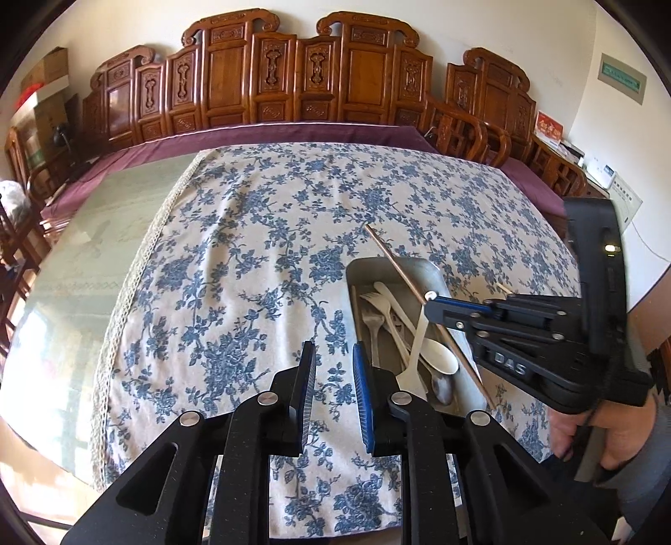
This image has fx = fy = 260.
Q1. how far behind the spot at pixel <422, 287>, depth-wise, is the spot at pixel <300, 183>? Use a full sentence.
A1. Depth-wise, the spot at pixel <300, 183> exceeds the spot at pixel <422, 287> by 15.0 cm.

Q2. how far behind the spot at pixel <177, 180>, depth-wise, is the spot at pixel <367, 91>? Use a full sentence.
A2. Depth-wise, the spot at pixel <367, 91> exceeds the spot at pixel <177, 180> by 52.7 cm.

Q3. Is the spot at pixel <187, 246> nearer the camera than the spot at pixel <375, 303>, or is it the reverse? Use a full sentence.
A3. Depth-wise, of the spot at pixel <187, 246> and the spot at pixel <375, 303>, the nearer is the spot at pixel <375, 303>.

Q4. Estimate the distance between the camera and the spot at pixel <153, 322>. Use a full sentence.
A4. Seen from the camera, the spot at pixel <153, 322> lies at a depth of 27.8 cm.

